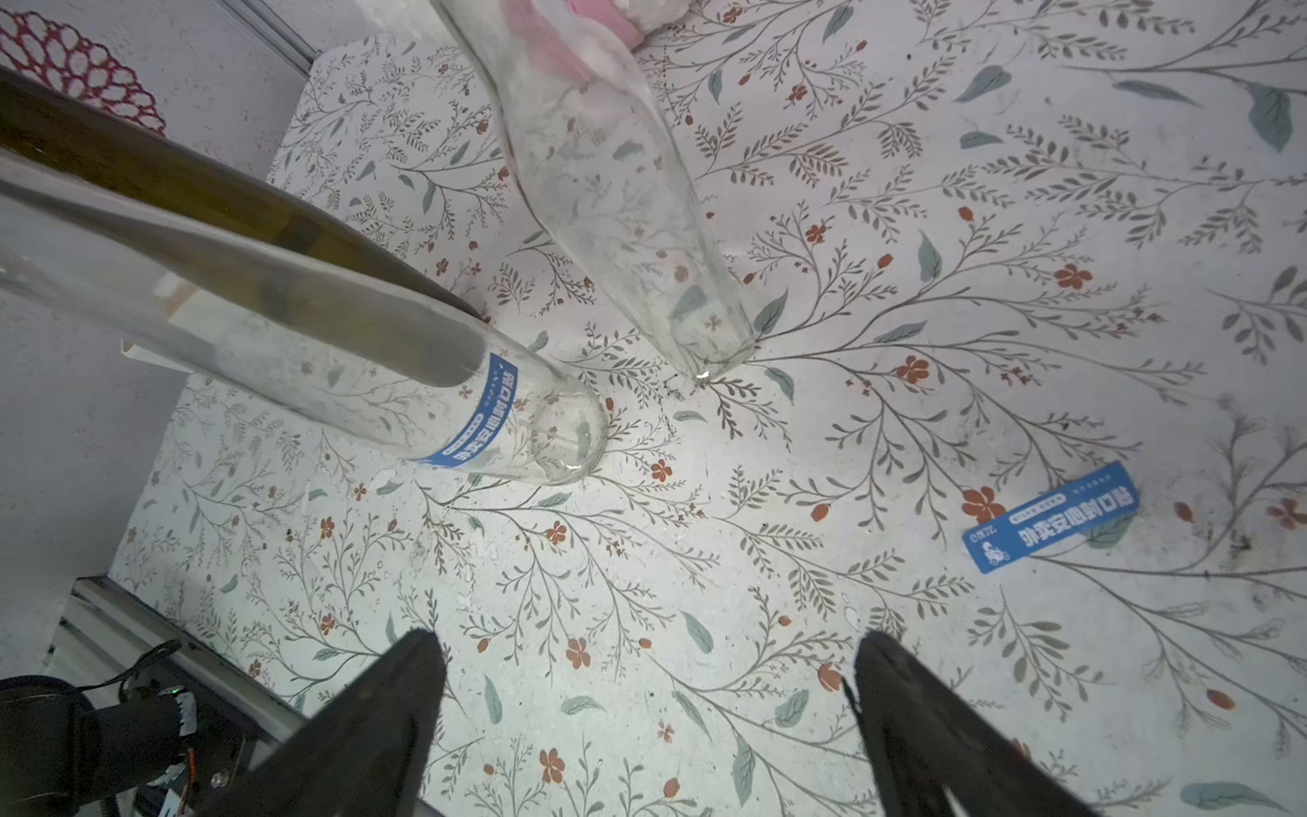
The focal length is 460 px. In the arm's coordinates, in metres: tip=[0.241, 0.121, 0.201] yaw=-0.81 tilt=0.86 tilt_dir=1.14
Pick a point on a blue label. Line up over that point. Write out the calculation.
Blue label: at (1100, 498)
Spot straight below the gripper: (782, 599)
Gap right in the image ≈ 0.154 m
Gap up in the image ≈ 0.047 m
Image right, in the arm's axes = (cos(yaw), sin(yaw)) = (cos(-0.81), sin(-0.81)) = (0.689, -0.724)
Image up, in the arm's axes = (-sin(yaw), cos(yaw)) = (0.724, 0.689)
Move = gap right * image right + gap up * image up = 0.154 * (0.689, -0.724) + 0.047 * (0.724, 0.689) = (0.140, -0.079) m
Goal = tip + move = (0.241, 0.121) + (0.140, -0.079) = (0.381, 0.042) m
Distance to move = sqrt(0.140^2 + (-0.079)^2) = 0.161 m
Lined up before moving (within 0.02 m)? 0.161 >= 0.02, so no
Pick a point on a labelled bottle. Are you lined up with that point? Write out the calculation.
Labelled bottle: at (324, 338)
Spot straight below the gripper: (782, 599)
Gap right in the image ≈ -0.137 m
Gap up in the image ≈ 0.094 m
Image right, in the arm's axes = (cos(yaw), sin(yaw)) = (cos(-0.81), sin(-0.81)) = (0.689, -0.724)
Image up, in the arm's axes = (-sin(yaw), cos(yaw)) = (0.724, 0.689)
Move = gap right * image right + gap up * image up = -0.137 * (0.689, -0.724) + 0.094 * (0.724, 0.689) = (-0.026, 0.164) m
Goal = tip + move = (0.241, 0.121) + (-0.026, 0.164) = (0.215, 0.285) m
Distance to move = sqrt((-0.026)^2 + 0.164^2) = 0.166 m
Lined up (within 0.02 m)? 0.166 >= 0.02, so no
